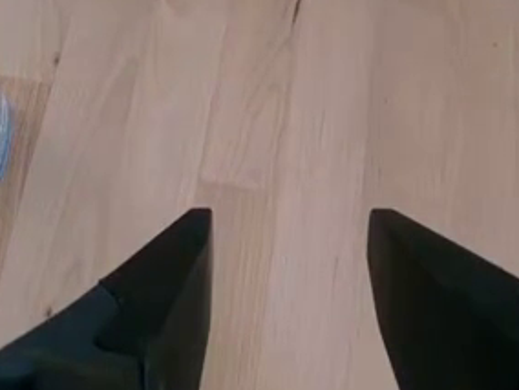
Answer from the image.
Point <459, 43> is 0.0 cm above the table.
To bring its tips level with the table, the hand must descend 22.0 cm.
